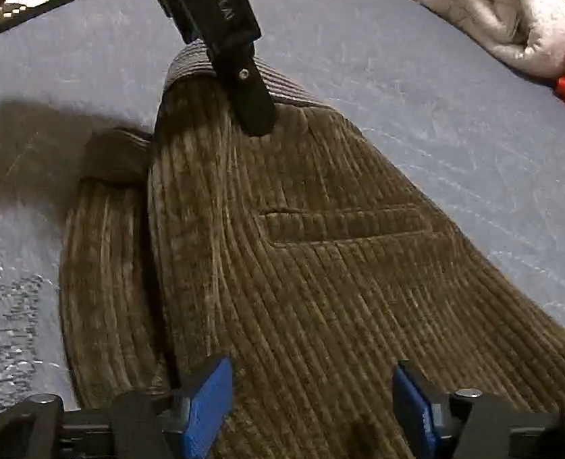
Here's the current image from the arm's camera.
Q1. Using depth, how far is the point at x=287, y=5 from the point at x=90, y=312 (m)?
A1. 0.686m

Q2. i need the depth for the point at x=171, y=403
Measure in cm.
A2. 9.4cm

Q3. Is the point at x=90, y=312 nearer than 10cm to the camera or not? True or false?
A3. false

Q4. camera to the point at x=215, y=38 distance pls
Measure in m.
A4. 0.198m

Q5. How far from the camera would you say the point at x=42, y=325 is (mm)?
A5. 202mm

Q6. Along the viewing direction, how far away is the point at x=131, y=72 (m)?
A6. 0.419m

